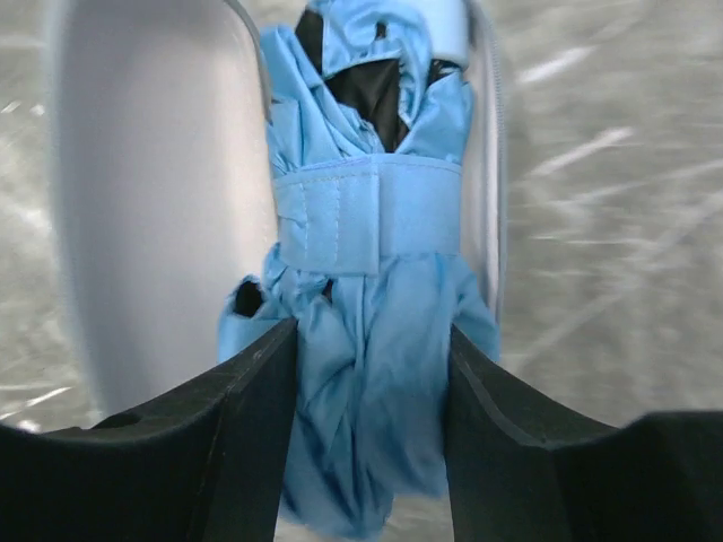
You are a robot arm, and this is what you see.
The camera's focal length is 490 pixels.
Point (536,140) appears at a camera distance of 21.4 cm.
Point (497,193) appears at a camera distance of 21.2 cm.
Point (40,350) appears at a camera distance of 20.4 cm.
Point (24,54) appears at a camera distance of 18.6 cm.
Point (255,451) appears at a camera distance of 9.9 cm.
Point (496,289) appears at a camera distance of 21.1 cm.
